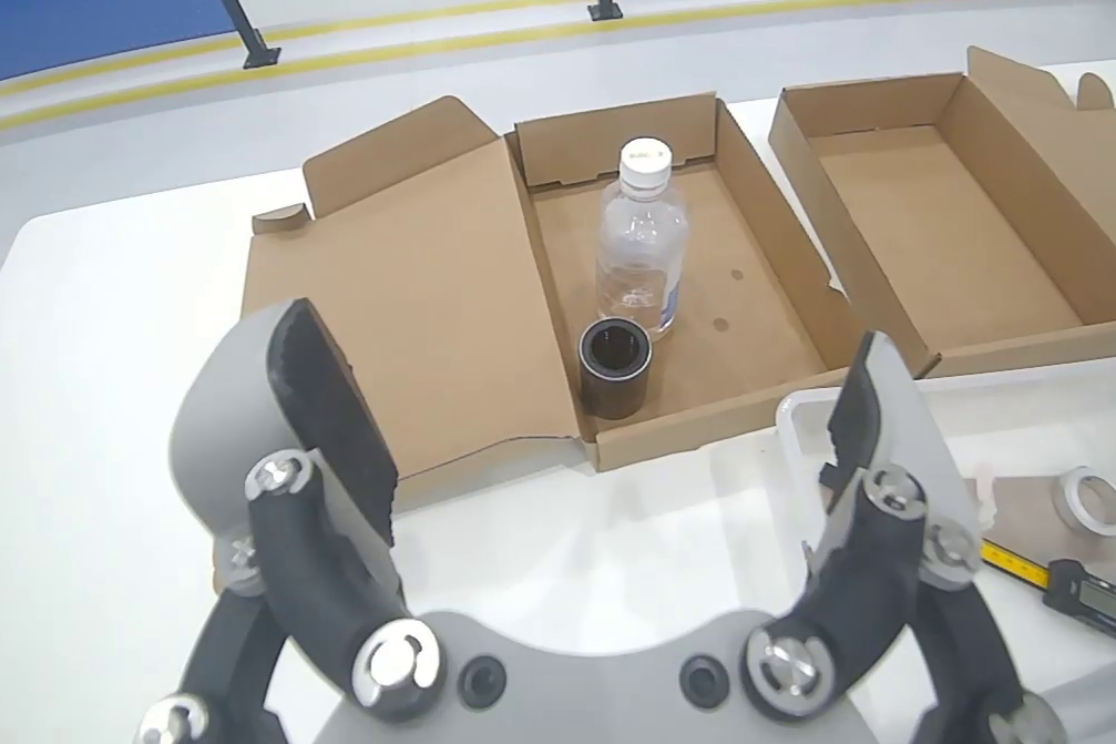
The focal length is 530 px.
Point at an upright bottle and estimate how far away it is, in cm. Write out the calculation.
Position in the image: (642, 245)
Opposite edges: (599, 234), (687, 242)
Apparent size = sqrt((687 - 599)**2 + (242 - 234)**2) = 88 px
True size ~ 5.9 cm
Distance from the camera = focal length * true size / apparent size = 530 * 5.9 / 88 = 35.5 cm
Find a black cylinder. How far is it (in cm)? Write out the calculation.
Position in the image: (612, 368)
Opposite edges: (580, 369), (649, 369)
Apparent size = 649 - 580 = 69 px
True size ~ 4.7 cm
Distance from the camera = focal length * true size / apparent size = 530 * 4.7 / 69 = 36.1 cm
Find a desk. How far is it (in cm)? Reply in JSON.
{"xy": [61, 421], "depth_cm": 41.6}
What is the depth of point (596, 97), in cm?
199.6
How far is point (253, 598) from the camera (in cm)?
8.2
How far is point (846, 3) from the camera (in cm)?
235.7
